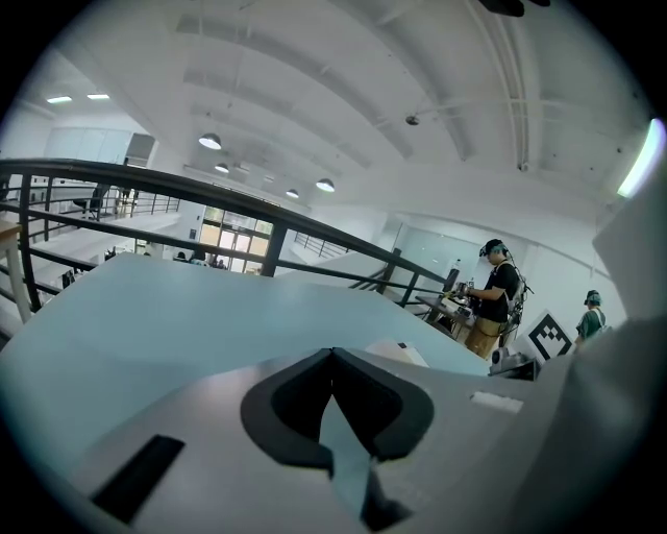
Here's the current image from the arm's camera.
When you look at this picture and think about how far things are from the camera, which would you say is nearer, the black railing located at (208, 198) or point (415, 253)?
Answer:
the black railing located at (208, 198)
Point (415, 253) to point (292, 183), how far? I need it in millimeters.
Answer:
about 5662 millimeters
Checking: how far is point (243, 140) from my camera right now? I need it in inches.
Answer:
about 154.5 inches
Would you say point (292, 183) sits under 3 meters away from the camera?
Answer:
no
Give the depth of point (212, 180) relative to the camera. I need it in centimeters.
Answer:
about 514.1 centimeters
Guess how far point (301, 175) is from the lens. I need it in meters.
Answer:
about 5.818 meters
